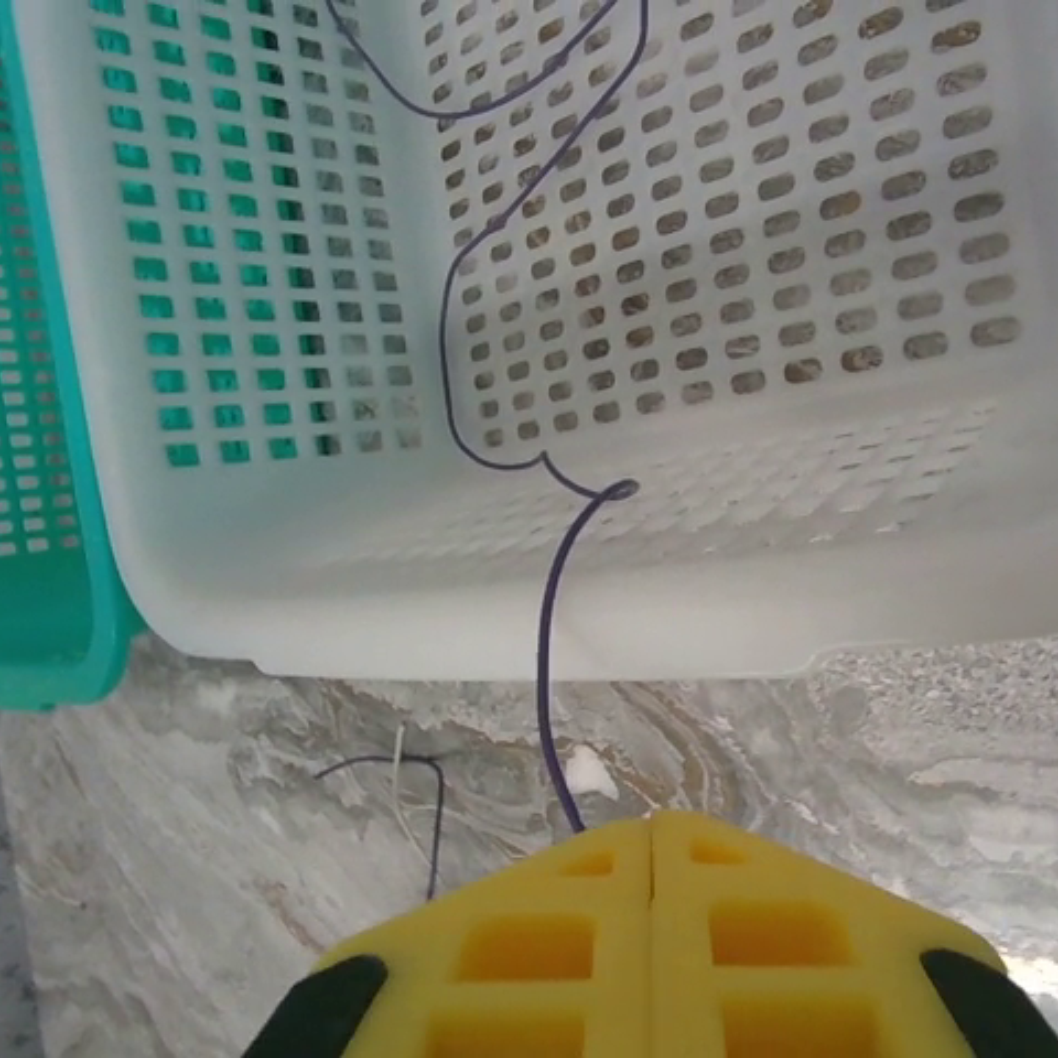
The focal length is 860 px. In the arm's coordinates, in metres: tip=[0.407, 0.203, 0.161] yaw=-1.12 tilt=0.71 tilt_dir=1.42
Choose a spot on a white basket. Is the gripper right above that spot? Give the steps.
White basket: pixel (937, 298)
Spot straight below the gripper: (985, 638)
Error right in the picture ≈ -0.008 m
Error up in the picture ≈ 0.082 m
Picture right, in the arm's axes = (cos(yaw), sin(yaw)) = (cos(-1.12), sin(-1.12)) = (0.436, -0.900)
Picture up, in the arm's axes = (-sin(yaw), cos(yaw)) = (0.900, 0.436)
Move = error right * picture right + error up * picture up = -0.008 * (0.436, -0.900) + 0.082 * (0.900, 0.436) = (0.070, 0.043) m
New position = tip + move = (0.407, 0.203) + (0.070, 0.043) = (0.477, 0.246) m
Length of the move = sqrt(0.070^2 + 0.043^2) = 0.082 m
Lined up (within 0.02 m)? 0.082 >= 0.02, so no
